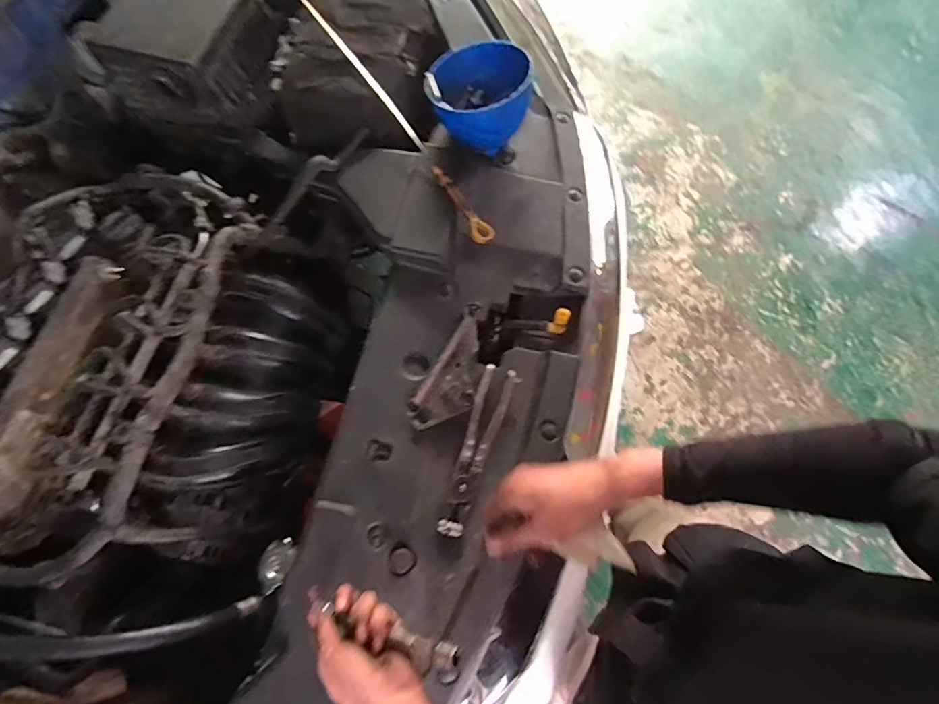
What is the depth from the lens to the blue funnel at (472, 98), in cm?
70.4
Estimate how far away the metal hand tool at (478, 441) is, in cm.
58.7
